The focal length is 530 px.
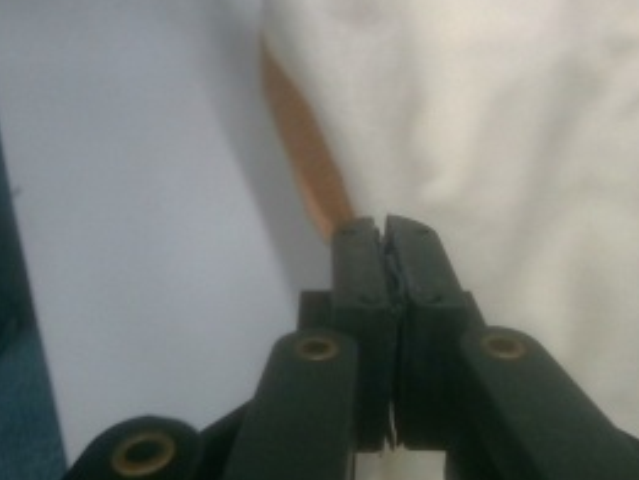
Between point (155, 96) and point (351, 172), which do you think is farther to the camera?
point (155, 96)

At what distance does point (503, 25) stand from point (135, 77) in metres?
0.130

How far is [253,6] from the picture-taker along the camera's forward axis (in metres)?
0.208

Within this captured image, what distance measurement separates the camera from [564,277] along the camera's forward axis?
149mm

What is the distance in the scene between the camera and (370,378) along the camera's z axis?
0.243ft

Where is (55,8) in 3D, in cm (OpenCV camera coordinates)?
(-10.6, -9.3, 21.2)

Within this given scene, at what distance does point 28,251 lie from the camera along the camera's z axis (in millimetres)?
168

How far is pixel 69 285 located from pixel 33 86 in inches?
3.26

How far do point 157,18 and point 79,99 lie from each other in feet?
0.148

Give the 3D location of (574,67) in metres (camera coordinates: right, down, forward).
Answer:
(0.086, -0.058, 0.175)

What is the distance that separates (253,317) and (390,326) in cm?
8.8

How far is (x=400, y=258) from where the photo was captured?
0.087 meters

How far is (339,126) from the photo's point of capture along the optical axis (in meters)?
0.121

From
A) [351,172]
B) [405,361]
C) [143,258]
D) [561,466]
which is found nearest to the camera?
[561,466]

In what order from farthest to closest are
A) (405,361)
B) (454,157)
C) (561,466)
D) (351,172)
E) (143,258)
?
(143,258)
(454,157)
(351,172)
(405,361)
(561,466)

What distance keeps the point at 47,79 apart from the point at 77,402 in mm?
119

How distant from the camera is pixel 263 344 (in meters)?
0.152

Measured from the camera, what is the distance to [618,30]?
7.33 inches

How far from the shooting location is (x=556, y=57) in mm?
174

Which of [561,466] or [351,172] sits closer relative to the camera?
[561,466]

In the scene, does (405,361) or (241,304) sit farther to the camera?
(241,304)

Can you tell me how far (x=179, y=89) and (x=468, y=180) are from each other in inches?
4.34

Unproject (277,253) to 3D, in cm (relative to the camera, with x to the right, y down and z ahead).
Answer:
(-1.3, 0.4, 16.3)
